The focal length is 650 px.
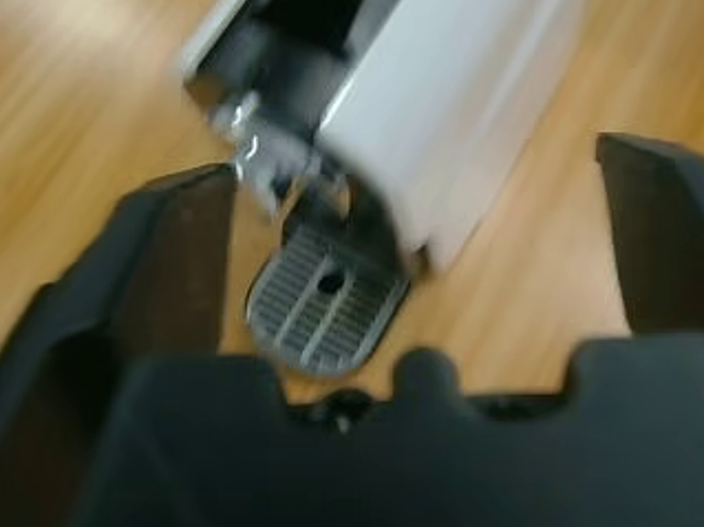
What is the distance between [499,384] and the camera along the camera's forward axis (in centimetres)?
38.5

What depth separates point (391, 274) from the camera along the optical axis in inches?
15.10

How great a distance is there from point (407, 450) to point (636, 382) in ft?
0.066

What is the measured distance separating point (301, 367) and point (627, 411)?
1.103 ft

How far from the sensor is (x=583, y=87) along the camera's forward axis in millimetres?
425

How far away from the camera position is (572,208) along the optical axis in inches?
15.92

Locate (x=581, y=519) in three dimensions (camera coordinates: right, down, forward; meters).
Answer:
(0.016, 0.018, 0.046)

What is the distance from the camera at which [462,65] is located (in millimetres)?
230

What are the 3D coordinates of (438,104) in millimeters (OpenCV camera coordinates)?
(30, -56, 227)

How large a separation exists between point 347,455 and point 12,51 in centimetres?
54.5

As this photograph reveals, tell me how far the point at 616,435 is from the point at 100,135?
0.476 meters

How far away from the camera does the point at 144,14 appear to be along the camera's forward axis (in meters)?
0.493

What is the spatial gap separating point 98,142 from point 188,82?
0.879ft

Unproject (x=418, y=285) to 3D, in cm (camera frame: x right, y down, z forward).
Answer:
(4.1, 1.4, 40.6)

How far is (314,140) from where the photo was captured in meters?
0.216

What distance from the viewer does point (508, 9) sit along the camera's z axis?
0.805 feet

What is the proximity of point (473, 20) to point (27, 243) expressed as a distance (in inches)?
13.93

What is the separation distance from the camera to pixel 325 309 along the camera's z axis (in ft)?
1.269
